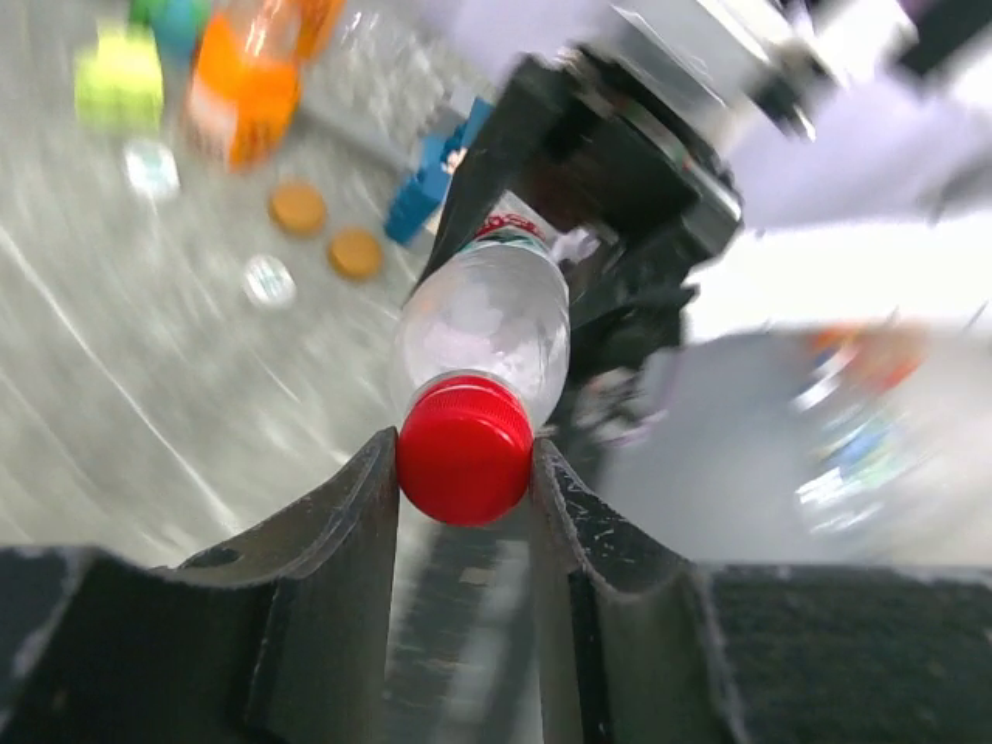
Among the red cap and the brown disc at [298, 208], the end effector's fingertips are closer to the red cap.
